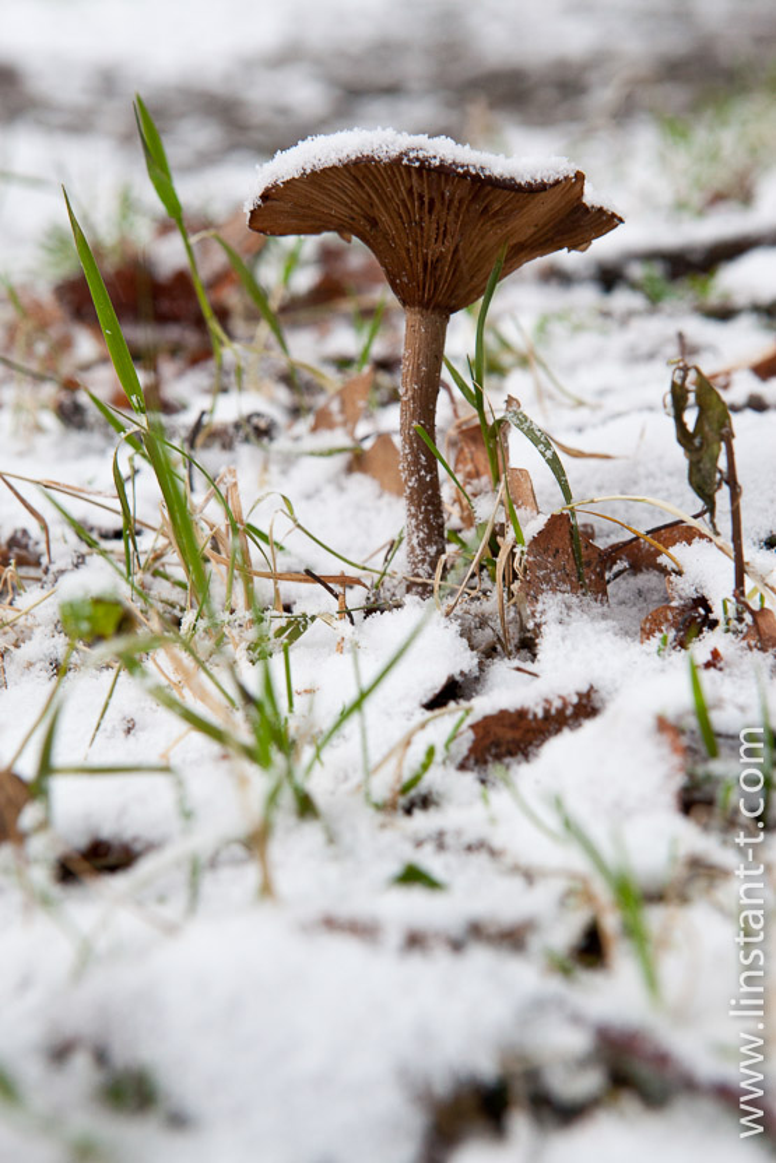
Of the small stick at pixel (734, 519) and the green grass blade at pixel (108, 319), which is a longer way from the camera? The green grass blade
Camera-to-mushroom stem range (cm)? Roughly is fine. 19cm
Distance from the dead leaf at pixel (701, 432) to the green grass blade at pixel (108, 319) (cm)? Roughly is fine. 10cm
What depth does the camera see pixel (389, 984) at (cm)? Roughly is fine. 12cm
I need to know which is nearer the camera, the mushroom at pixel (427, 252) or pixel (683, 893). Pixel (683, 893)
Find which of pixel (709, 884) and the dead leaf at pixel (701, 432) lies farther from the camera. The dead leaf at pixel (701, 432)
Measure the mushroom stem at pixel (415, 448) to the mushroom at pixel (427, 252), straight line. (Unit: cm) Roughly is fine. 3cm
